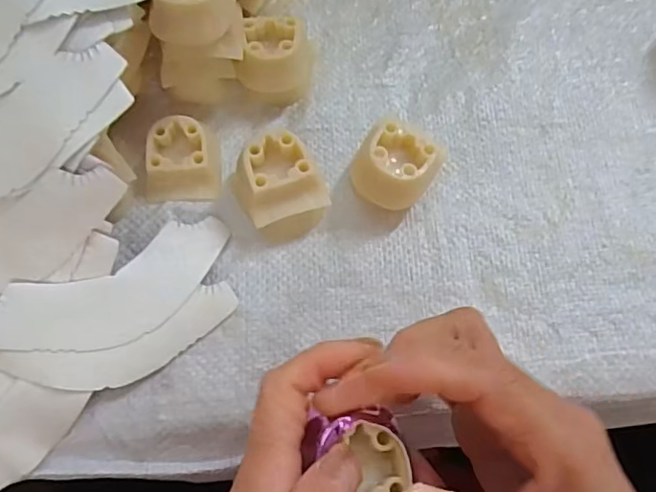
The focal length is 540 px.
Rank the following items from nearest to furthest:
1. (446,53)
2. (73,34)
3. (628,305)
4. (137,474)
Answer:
(73,34) → (137,474) → (628,305) → (446,53)

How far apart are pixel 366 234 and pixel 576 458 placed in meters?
0.144

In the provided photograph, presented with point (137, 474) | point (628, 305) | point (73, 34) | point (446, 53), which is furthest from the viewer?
point (446, 53)

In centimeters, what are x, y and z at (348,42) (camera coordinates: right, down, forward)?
(1.1, -11.7, 31.3)

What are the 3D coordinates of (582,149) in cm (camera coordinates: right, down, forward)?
(13.8, -5.2, 29.7)

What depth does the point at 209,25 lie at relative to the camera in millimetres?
246

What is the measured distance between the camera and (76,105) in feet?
0.699

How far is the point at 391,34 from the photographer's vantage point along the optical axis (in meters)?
0.316

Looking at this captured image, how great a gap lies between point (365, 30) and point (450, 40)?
0.050 metres

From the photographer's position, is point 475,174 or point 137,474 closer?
point 137,474

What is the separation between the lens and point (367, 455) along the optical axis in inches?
7.40

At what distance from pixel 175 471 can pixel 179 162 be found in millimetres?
148

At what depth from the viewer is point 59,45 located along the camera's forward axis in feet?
0.706

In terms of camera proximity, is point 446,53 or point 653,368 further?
point 446,53

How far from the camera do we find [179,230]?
262 millimetres

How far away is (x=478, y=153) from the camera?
294 millimetres

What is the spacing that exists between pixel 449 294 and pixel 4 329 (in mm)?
200

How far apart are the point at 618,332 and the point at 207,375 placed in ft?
0.645

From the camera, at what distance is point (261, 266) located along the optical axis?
0.879 feet

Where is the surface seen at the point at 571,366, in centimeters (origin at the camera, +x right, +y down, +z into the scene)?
(11.4, 5.6, 25.7)

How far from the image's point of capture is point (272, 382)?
0.620ft
